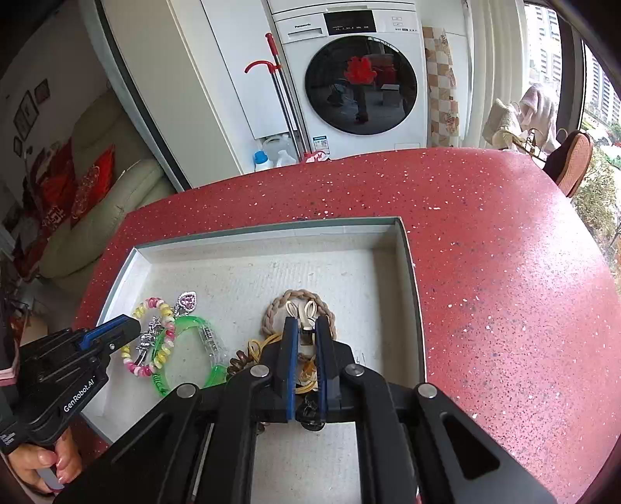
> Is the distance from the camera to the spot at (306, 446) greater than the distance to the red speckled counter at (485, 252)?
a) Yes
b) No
b
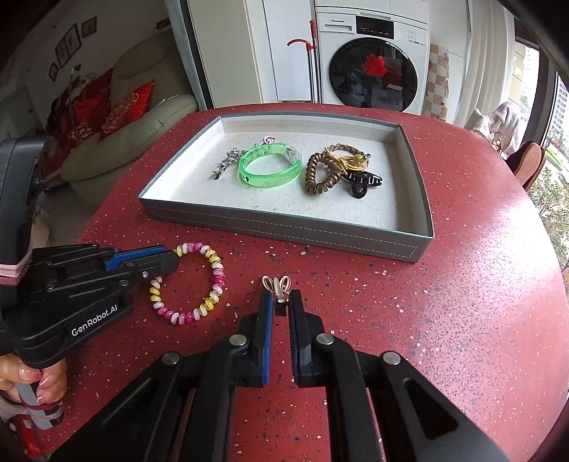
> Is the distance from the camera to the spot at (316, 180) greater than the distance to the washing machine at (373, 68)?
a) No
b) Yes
a
